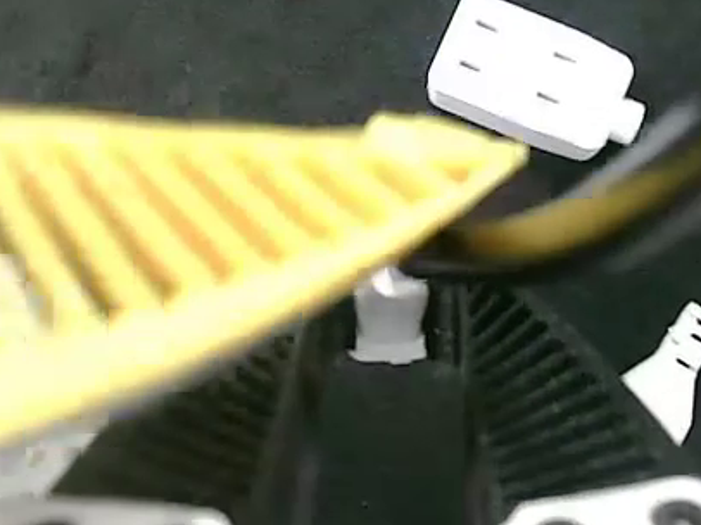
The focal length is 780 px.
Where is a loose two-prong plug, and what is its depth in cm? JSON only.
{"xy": [665, 375], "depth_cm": 19.5}
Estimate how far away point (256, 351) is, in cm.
10.4
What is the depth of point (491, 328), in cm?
11.1
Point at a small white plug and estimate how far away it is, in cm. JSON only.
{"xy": [391, 320], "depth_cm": 12.7}
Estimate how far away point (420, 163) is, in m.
0.077
